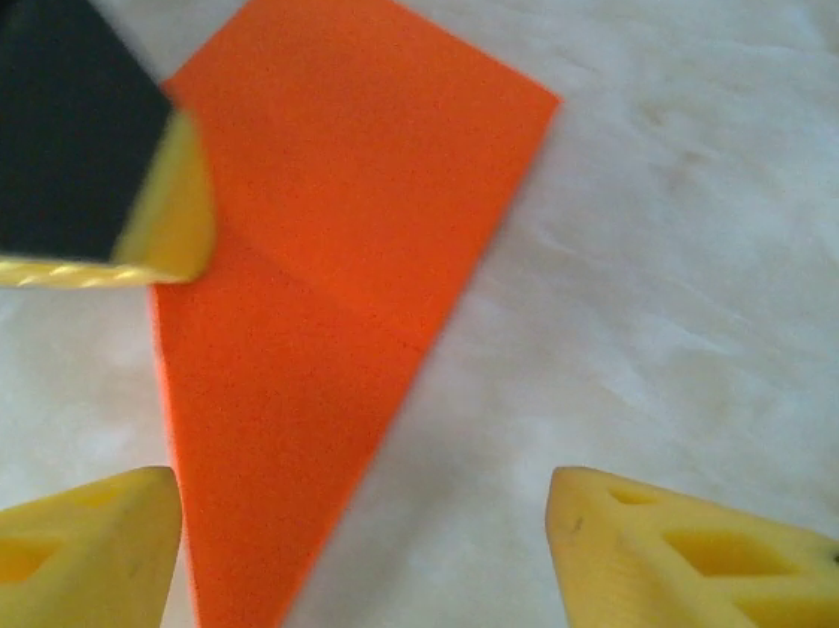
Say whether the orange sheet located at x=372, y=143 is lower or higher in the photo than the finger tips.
higher

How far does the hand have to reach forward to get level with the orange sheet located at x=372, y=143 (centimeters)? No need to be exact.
12 centimeters

